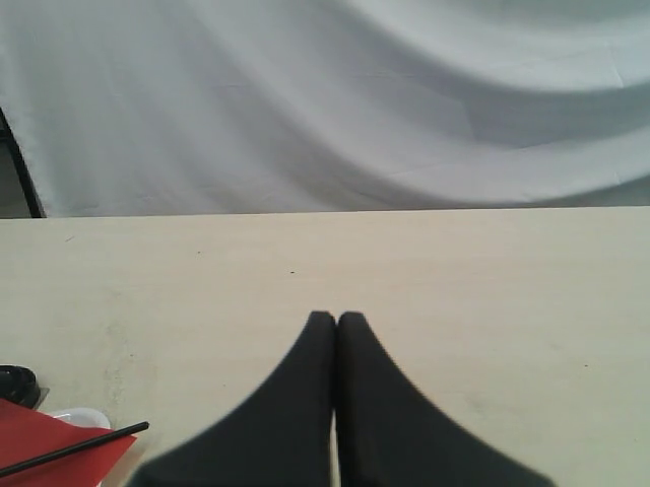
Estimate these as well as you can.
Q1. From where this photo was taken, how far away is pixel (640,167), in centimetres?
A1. 122.4

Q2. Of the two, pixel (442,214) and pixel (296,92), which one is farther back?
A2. pixel (296,92)

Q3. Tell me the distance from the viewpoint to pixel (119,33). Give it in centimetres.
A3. 104.6

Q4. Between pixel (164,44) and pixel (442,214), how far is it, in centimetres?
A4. 72.3

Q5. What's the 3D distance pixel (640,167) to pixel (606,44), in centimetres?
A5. 32.7

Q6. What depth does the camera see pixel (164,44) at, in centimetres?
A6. 105.2

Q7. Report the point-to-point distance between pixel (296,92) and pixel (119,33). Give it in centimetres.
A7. 38.1

